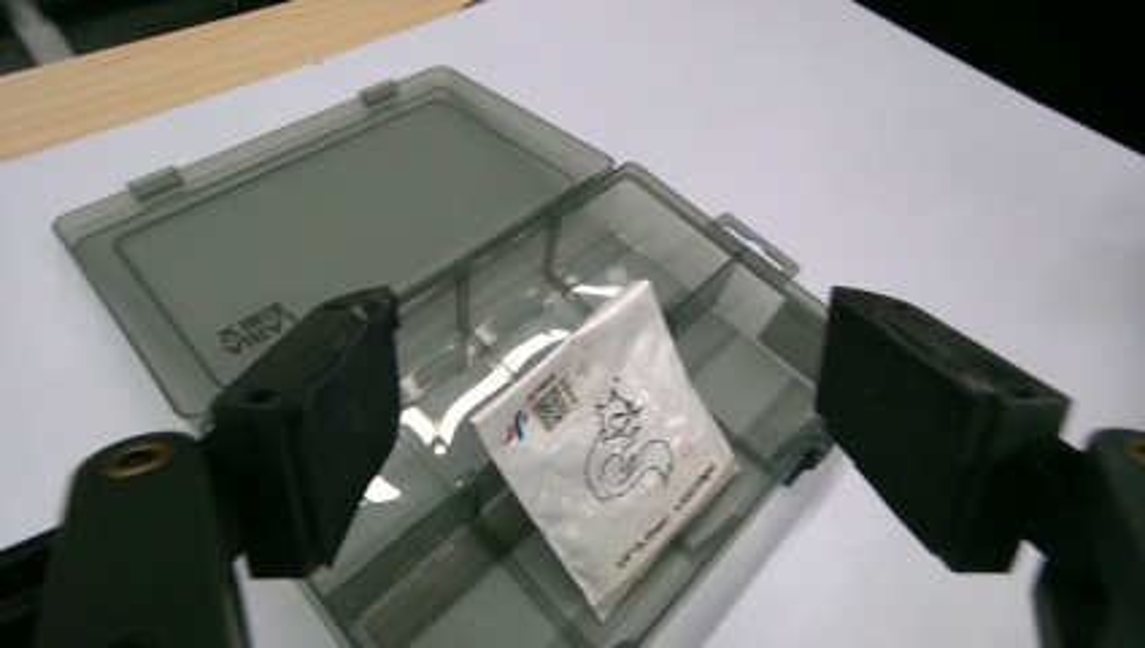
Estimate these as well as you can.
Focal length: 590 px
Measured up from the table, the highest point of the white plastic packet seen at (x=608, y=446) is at 5.3 cm.
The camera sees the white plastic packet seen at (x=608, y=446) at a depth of 19.1 cm.
